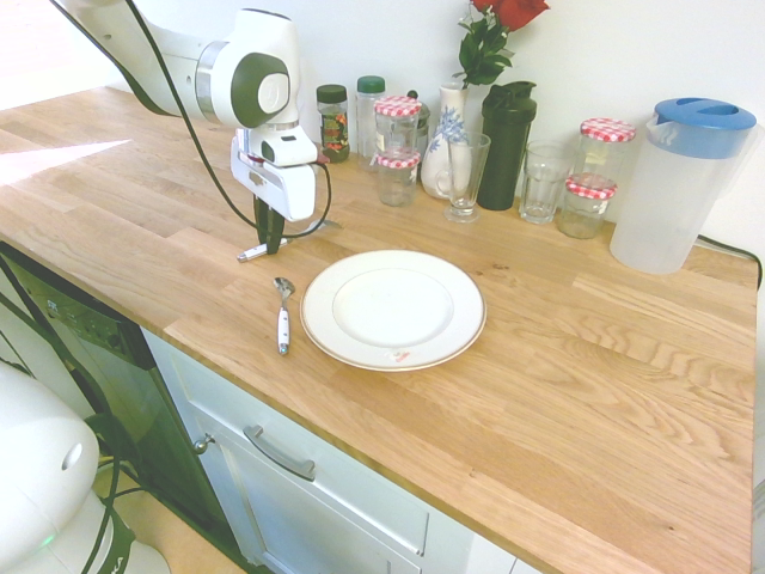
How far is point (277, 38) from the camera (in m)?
0.582
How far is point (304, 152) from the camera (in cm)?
64.0
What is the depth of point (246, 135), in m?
0.648
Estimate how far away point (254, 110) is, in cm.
54.7
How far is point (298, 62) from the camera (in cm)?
62.9
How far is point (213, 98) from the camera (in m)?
0.535
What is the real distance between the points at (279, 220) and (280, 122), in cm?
15.4
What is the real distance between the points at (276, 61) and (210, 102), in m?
0.095
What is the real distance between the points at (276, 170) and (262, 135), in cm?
5.0
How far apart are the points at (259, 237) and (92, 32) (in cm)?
36.7
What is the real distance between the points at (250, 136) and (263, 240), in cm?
19.0
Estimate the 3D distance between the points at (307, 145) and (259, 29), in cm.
14.9
